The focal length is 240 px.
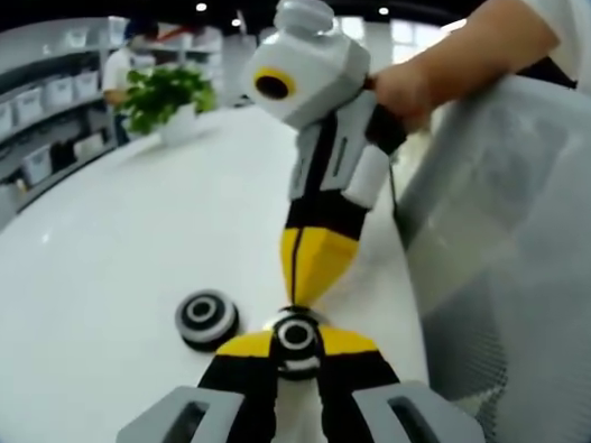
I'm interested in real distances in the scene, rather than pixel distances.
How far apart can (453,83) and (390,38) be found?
16.873 ft

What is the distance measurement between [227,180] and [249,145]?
0.724ft

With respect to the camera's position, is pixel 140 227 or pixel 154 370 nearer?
pixel 154 370

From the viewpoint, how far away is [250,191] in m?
0.330

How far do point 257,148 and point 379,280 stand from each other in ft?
1.428

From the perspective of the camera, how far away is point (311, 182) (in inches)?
6.27

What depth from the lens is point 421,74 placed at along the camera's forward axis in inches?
6.19

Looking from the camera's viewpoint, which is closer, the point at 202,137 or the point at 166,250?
the point at 166,250

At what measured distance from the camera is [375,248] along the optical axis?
209mm

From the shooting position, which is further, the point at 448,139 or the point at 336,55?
the point at 448,139

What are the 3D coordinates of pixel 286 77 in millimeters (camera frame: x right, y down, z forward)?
(-5, -87, 126)

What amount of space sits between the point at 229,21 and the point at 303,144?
5.492m

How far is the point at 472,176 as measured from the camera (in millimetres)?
178

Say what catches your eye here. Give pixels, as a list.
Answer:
- grey mesh chair (529, 283)

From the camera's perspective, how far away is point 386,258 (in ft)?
0.646

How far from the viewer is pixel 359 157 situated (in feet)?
0.391

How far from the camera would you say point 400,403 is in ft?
0.161

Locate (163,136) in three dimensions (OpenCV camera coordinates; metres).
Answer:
(-0.453, -0.293, 0.692)
